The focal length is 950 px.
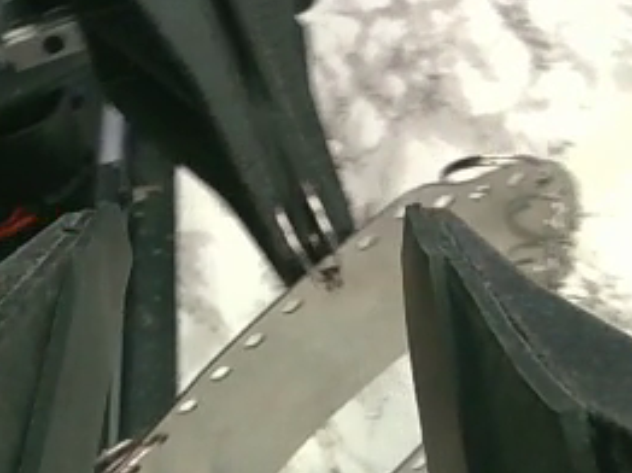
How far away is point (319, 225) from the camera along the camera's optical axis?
0.605 feet

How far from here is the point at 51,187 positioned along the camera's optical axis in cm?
50.3

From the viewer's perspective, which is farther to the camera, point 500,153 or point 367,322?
point 500,153

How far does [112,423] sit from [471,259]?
35.0cm

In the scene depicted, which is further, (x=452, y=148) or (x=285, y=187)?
(x=452, y=148)

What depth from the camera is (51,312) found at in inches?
4.37

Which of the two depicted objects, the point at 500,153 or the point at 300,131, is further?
the point at 500,153

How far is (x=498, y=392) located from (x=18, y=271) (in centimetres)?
6.0

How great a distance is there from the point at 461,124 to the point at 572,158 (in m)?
0.065

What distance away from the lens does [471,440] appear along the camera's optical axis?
98 mm

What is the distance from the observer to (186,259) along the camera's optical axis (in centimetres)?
49.6

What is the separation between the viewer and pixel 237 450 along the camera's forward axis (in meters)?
0.204

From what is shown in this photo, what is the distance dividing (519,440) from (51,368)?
0.058 metres

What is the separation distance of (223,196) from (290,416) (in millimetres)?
48

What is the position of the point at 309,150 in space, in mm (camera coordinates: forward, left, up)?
(182, 1, 17)

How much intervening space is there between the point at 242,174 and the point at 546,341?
98 millimetres

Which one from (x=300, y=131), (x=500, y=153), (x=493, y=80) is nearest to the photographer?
(x=300, y=131)

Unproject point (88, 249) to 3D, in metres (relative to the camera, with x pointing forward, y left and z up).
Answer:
(0.128, 0.031, -0.002)

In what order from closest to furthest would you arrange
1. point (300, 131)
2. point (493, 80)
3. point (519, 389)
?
point (519, 389) < point (300, 131) < point (493, 80)

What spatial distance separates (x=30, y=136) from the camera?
0.473 metres

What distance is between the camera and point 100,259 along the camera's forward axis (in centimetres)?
13.8

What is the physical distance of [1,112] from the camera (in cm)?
43.7

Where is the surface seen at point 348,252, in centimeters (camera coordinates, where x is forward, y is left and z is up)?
(18.5, -0.6, -0.3)
